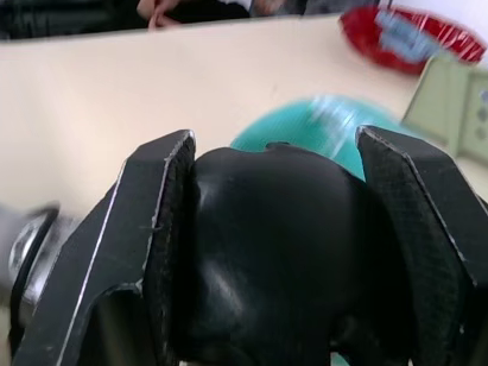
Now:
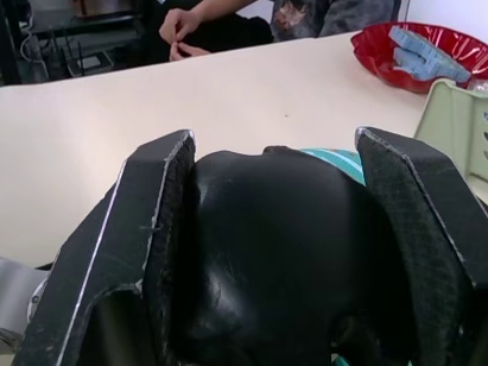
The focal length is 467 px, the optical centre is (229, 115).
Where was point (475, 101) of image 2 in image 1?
[472, 79]
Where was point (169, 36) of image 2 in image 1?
[147, 11]
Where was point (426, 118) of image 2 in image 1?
[419, 95]
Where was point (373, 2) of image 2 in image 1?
out of view
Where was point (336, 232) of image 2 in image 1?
on the gripper
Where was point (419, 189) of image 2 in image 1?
on the gripper
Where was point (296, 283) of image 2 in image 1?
on the gripper
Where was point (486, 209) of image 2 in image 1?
on the gripper
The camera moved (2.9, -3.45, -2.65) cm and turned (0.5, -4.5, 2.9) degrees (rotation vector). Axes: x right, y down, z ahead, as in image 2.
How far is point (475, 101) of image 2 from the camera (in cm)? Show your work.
In image 1: (472, 79)
Lens distortion: small
With the camera's turn undone = (472, 79) rotated by (-0.5, 4.5, -2.9) degrees = (518, 68)
Disparity in x = 518 − 475 = 43 px
Pixels from centre = 518 − 229 = 289 px
Depth = (focal length × move right − pixels from centre × move ahead) / disparity = (467 × 2.9 − 289 × (-2.65)) / 43 = (1354.3 − (-765.85)) / 43 = 2120.15 / 43 = 49.3 cm
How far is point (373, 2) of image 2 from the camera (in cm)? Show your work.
In image 1: out of view, so can't triangulate
Depth by eye ≈ 104.7 cm
